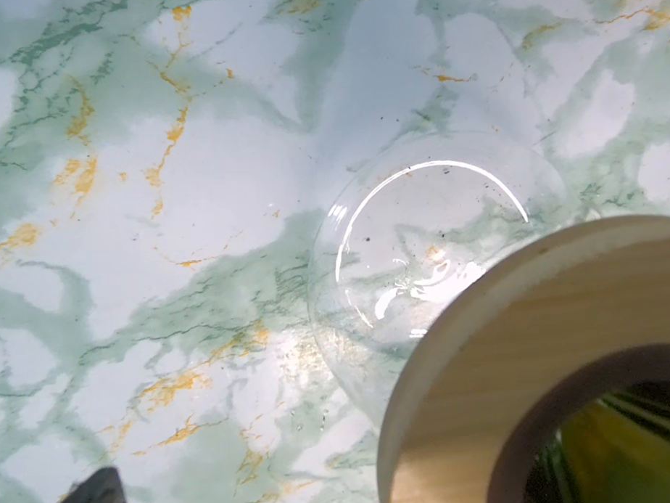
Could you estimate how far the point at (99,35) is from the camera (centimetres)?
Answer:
17.1
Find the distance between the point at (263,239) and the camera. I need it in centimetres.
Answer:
20.4
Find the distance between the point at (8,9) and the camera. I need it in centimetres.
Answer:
16.6
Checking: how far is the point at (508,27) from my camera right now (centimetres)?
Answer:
18.3
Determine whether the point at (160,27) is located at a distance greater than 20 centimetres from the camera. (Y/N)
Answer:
N
